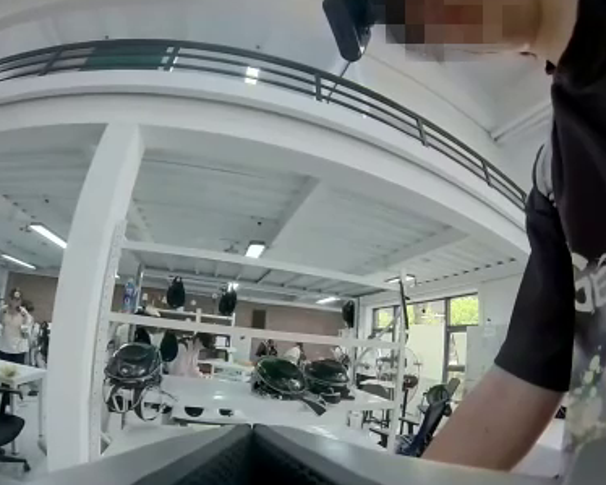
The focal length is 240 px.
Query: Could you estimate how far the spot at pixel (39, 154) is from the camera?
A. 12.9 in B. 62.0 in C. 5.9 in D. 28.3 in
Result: B
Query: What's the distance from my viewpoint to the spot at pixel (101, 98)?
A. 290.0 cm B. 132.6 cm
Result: B
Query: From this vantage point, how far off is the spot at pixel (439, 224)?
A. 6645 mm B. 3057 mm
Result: B
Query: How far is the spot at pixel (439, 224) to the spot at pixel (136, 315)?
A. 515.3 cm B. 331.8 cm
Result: B
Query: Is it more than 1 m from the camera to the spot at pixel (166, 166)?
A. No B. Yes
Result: B
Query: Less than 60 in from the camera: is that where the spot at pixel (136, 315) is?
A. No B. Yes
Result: B
